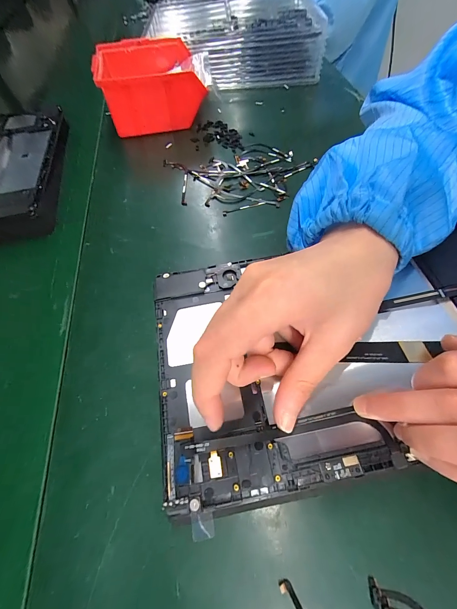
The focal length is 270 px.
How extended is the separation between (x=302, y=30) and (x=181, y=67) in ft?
0.604

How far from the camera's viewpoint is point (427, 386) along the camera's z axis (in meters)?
0.132

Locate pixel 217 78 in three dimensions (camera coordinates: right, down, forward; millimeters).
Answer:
(-16, -340, 400)

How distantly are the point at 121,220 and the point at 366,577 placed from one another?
33.2 centimetres

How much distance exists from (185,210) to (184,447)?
231mm

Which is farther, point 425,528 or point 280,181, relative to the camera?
point 280,181

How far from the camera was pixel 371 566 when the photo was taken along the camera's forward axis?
0.447 feet

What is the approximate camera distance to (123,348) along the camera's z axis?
205 millimetres

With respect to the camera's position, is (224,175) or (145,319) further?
(224,175)

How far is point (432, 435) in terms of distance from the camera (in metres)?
0.117

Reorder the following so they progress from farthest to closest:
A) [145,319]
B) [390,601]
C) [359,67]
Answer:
1. [359,67]
2. [145,319]
3. [390,601]

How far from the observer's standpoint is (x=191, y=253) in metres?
0.258

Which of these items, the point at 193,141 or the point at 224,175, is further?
the point at 193,141

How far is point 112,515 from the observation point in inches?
5.96

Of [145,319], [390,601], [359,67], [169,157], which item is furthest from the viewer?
[359,67]

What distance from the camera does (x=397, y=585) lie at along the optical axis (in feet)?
0.431

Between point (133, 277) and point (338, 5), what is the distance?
649 millimetres

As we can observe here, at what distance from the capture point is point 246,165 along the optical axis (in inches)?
12.53

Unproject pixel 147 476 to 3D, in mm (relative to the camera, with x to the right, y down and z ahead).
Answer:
(-49, 104, 161)

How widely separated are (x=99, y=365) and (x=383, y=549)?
20.7cm

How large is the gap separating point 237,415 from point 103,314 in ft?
0.469

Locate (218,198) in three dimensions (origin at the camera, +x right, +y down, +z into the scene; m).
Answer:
(-0.011, -0.117, 0.293)

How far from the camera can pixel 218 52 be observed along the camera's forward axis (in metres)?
0.379
